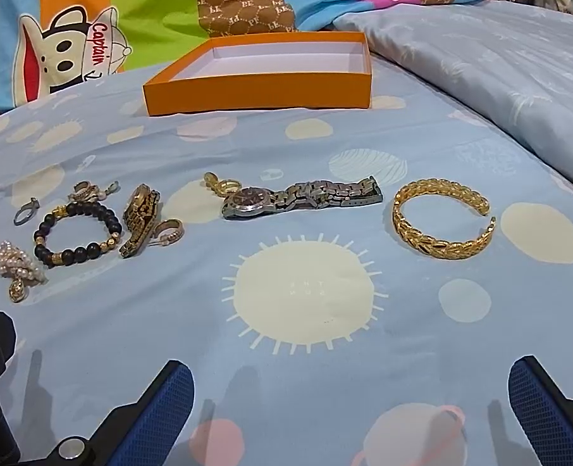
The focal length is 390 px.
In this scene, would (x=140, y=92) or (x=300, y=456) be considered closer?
(x=300, y=456)

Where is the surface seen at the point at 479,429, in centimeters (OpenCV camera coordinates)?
(6.6, 6.9, 11.3)

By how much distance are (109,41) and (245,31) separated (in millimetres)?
233

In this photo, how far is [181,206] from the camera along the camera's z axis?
0.23m

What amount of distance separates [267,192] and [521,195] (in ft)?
0.52

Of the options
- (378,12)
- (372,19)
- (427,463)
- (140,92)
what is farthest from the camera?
(378,12)

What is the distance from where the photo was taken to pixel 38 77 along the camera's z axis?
52.2cm

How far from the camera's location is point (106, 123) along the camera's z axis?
1.160 ft

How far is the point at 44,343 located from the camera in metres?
0.16

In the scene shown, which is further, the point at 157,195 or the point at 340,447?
the point at 157,195

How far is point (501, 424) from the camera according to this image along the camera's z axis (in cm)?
11.3

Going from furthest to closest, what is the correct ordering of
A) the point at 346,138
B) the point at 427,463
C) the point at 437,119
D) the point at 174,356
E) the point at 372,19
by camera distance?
the point at 372,19
the point at 437,119
the point at 346,138
the point at 174,356
the point at 427,463

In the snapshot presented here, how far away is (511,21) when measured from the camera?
22.94 inches

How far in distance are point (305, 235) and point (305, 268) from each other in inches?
0.94

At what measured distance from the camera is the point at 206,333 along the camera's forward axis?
158mm

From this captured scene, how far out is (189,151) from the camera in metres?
0.28

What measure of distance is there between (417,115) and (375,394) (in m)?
0.25

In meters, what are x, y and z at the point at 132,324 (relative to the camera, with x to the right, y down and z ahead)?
(-0.070, 0.039, 0.164)

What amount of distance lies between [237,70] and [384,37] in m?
0.18

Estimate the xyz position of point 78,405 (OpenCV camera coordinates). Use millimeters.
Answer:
(-88, 67, 133)

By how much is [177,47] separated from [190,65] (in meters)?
0.19

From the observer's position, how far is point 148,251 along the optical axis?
200 mm
